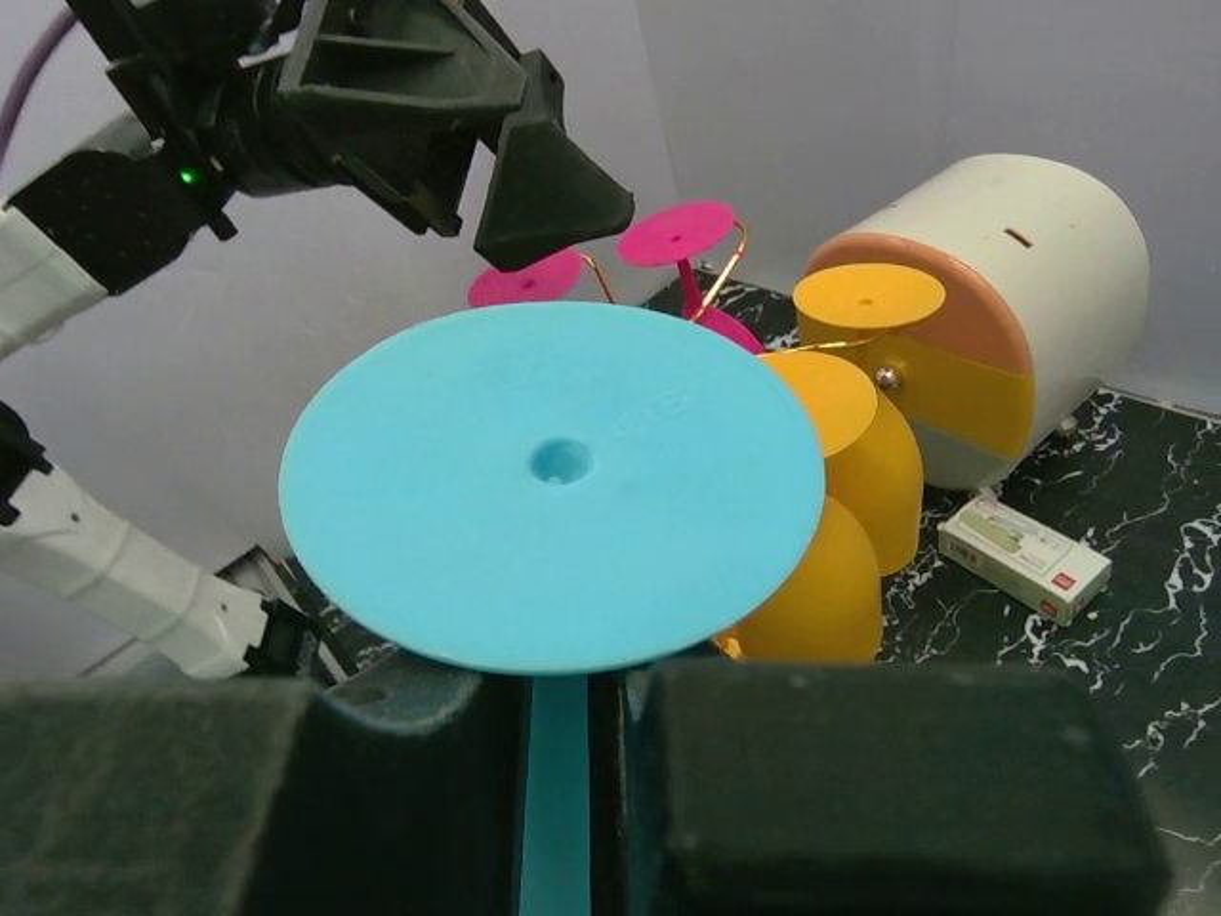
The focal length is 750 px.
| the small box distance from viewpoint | 58.2 centimeters. |
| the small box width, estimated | 6.1 centimeters. |
